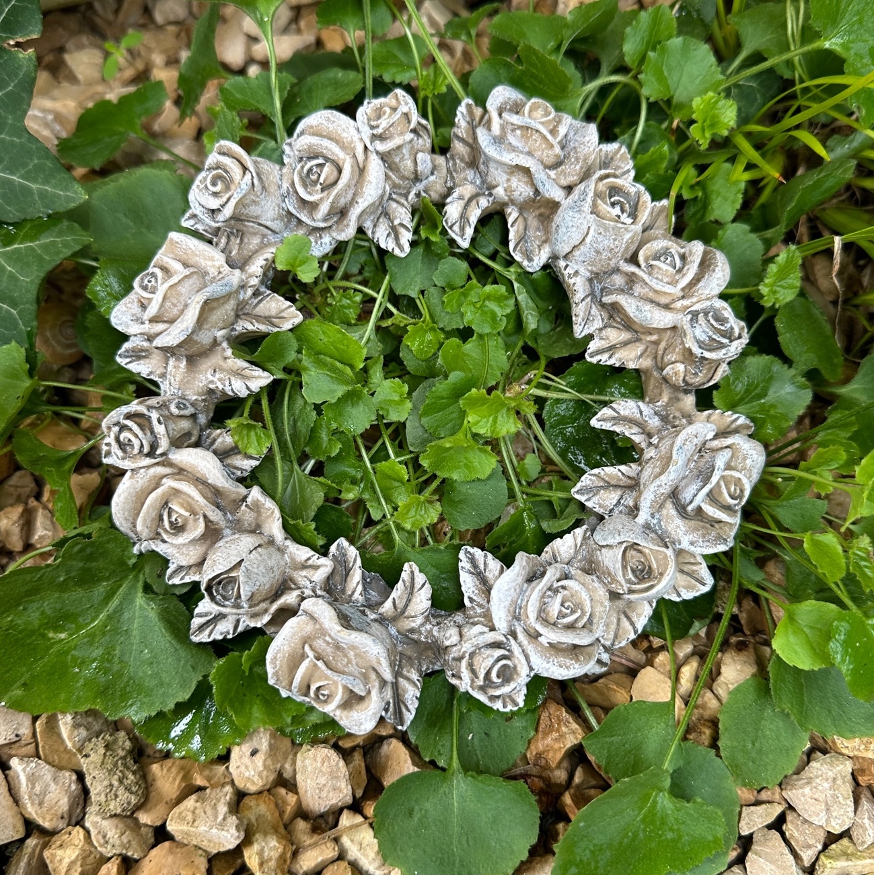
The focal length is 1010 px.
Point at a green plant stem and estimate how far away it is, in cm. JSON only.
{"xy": [710, 654], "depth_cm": 38.9}
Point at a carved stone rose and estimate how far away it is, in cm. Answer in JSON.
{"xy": [331, 177], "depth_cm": 37.1}
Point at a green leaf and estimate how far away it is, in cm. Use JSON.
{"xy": [474, 729], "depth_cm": 38.9}
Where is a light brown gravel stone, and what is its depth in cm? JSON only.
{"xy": [823, 792], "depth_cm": 39.1}
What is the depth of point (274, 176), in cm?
38.1
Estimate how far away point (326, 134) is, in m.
0.38
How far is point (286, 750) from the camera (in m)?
0.41
